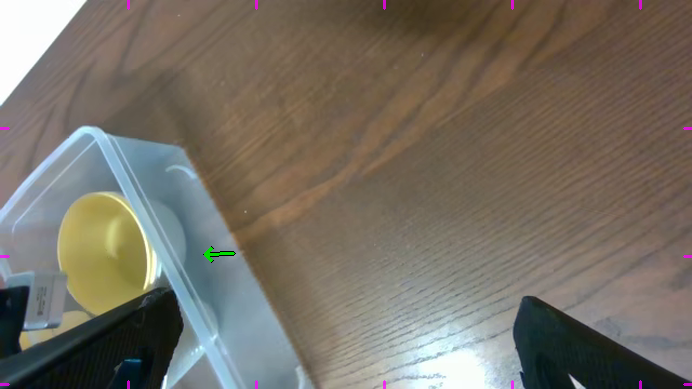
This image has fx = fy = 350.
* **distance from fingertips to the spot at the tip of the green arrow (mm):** 305
